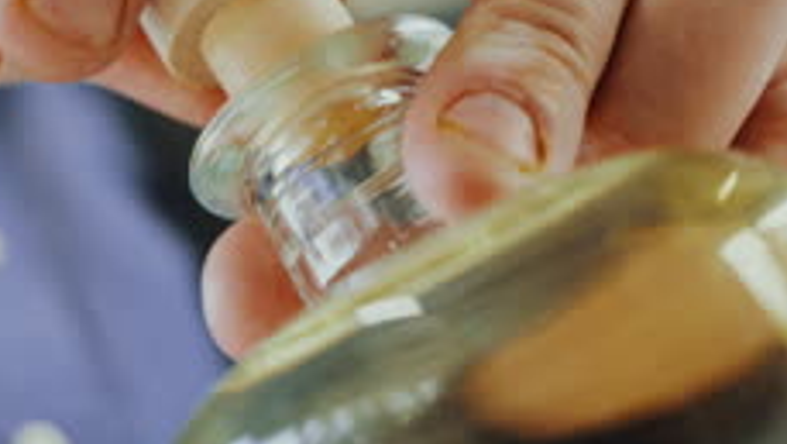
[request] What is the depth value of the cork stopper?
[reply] 0.308 metres from the camera.
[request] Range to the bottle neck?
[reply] The depth is 0.304 metres.
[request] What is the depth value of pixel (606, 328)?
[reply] 0.264 metres or so.
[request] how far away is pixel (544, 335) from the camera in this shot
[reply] 0.265 metres, roughly.
